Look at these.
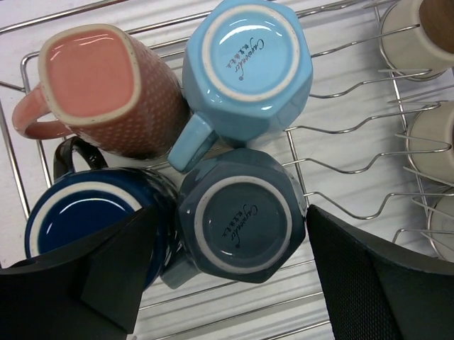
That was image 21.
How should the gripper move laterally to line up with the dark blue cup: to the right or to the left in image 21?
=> Left
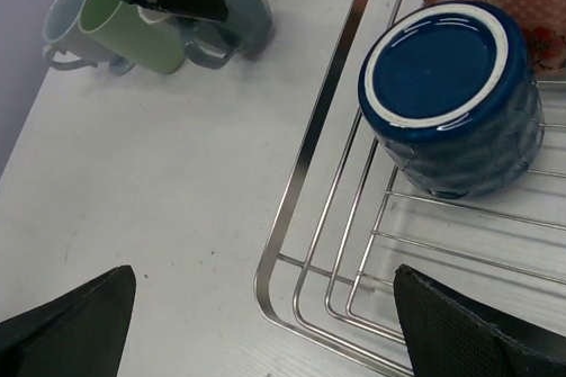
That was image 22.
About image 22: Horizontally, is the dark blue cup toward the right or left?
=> Right
